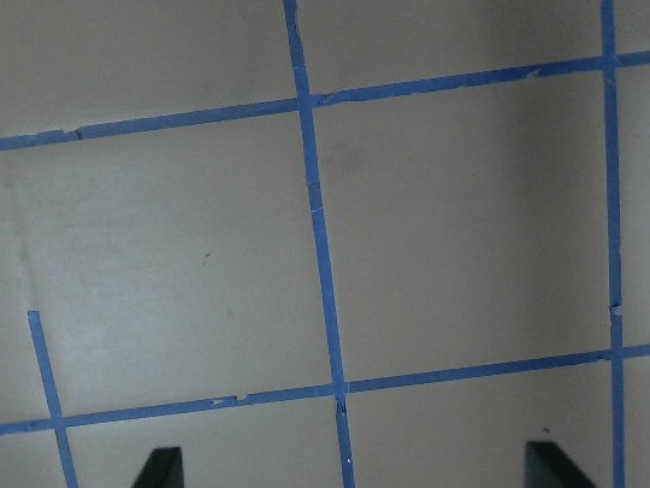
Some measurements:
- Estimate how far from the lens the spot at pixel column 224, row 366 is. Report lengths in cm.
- 47.6 cm
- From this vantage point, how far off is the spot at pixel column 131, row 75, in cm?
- 43.2 cm
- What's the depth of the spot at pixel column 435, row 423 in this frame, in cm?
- 49.1 cm
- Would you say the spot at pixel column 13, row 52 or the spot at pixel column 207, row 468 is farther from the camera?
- the spot at pixel column 207, row 468
